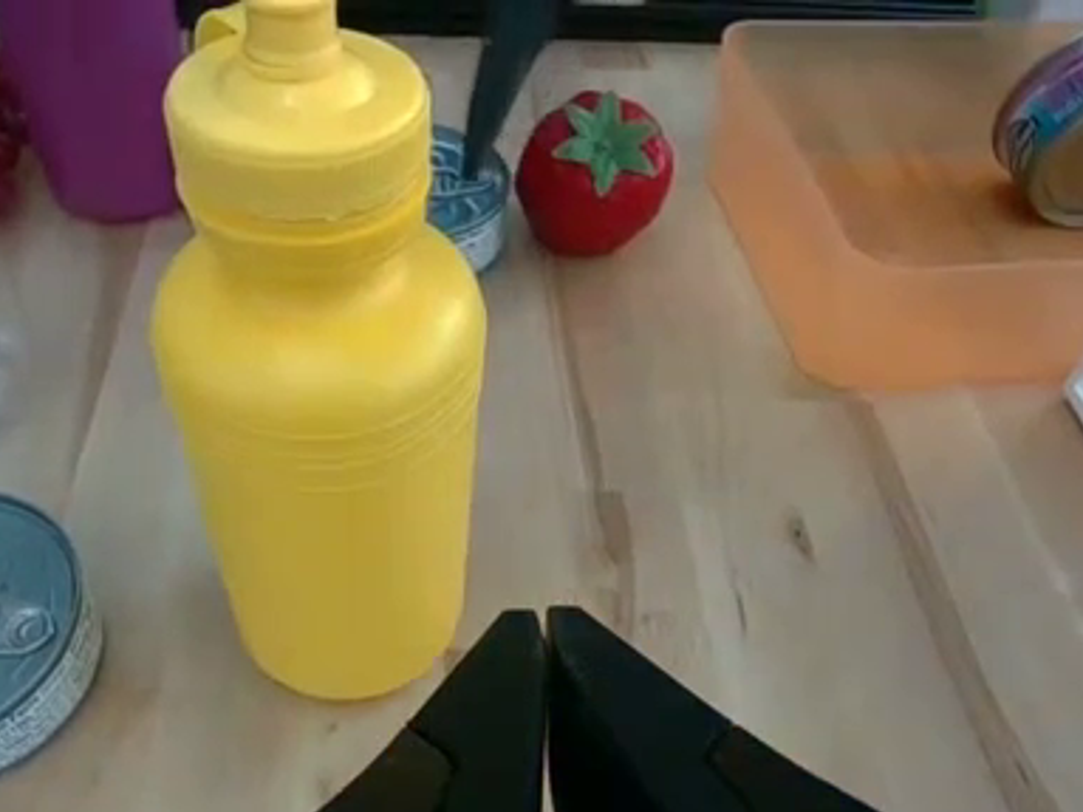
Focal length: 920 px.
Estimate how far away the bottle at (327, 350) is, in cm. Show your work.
Actual size ~ 7.0 cm
Endpoints: (154, 350), (484, 350)
Apparent size = 484 - 154 = 330 px
Distance from the camera = focal length * actual size / apparent size = 920 * 7.0 / 330 = 19.5 cm
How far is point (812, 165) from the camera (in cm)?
47.7
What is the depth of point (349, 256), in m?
0.17
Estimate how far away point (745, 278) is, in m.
0.42
